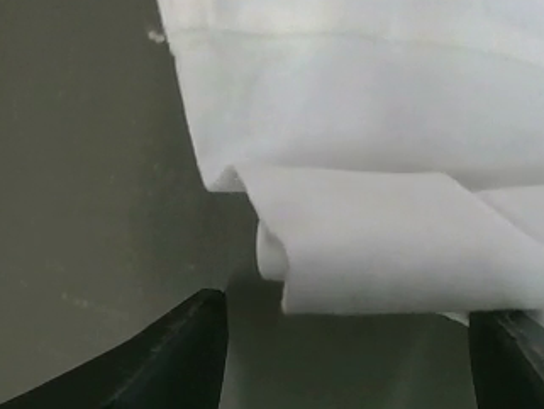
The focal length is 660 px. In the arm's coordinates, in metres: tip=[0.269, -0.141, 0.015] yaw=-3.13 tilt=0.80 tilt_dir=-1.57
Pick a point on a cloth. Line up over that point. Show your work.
Cloth: pixel (532, 61)
Where the gripper would land: (345, 305)
Gap right in the image ≈ 0.042 m
Gap up in the image ≈ 0.054 m
Image right, in the arm's axes = (cos(yaw), sin(yaw)) = (cos(-3.13), sin(-3.13)) = (-1.000, -0.012)
Image up, in the arm's axes = (-sin(yaw), cos(yaw)) = (0.012, -1.000)
Move = gap right × image right + gap up × image up = 0.042 × (-1.000, -0.012) + 0.054 × (0.012, -1.000) = (-0.041, -0.055) m
Goal = tip + move = (0.269, -0.141) + (-0.041, -0.055) = (0.228, -0.196) m
Length of the move = √((-0.041)² + (-0.055)²) = 0.069 m
Lined up to begin with (within 0.02 m)? 0.069 ≥ 0.02, so no
